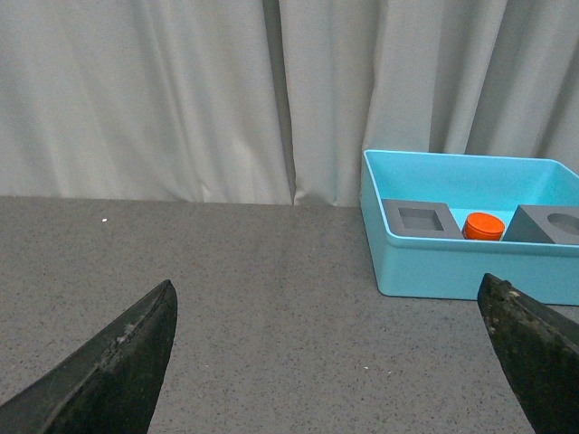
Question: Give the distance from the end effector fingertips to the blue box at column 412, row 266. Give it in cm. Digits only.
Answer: 35.3

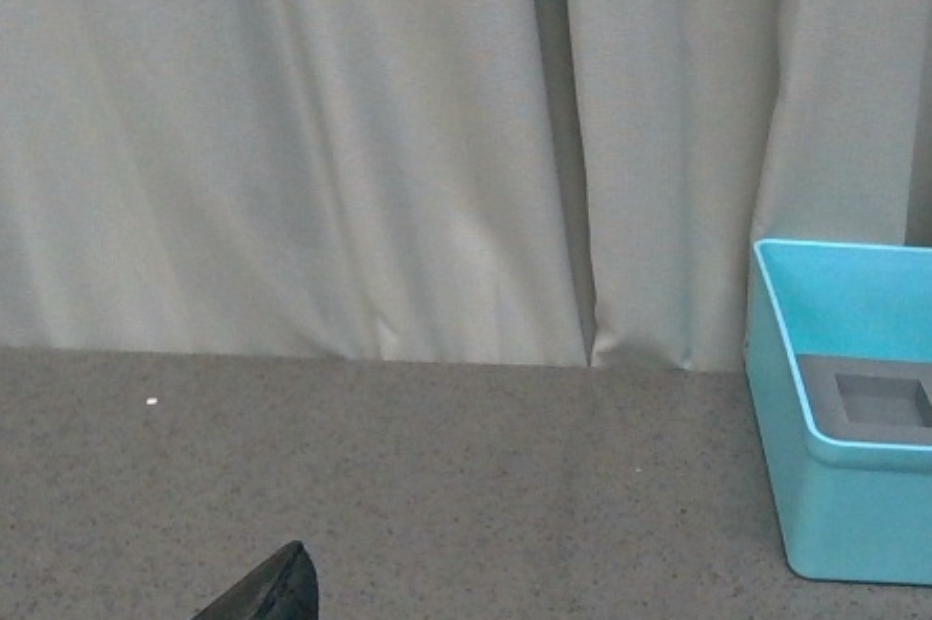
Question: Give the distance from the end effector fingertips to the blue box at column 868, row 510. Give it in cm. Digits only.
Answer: 35.1

